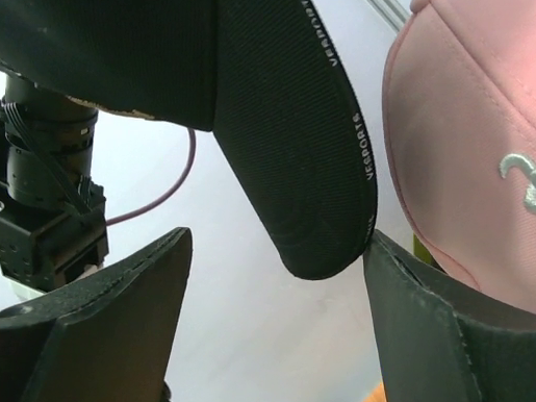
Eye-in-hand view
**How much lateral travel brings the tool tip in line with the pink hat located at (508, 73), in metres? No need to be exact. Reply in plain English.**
Relative to the jaws, the side-to-side position of the pink hat located at (508, 73) is 0.07 metres right.

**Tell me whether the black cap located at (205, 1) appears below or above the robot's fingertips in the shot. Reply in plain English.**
The black cap located at (205, 1) appears above the robot's fingertips in the shot.

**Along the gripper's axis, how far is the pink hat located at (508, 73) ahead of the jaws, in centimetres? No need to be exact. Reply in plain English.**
The along-axis distance from the fingertips to the pink hat located at (508, 73) works out to 3 centimetres.

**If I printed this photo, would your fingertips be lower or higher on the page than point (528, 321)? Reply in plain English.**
In the photo, the fingertips appear higher than point (528, 321).

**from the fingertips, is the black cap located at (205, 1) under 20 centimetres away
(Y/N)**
Y

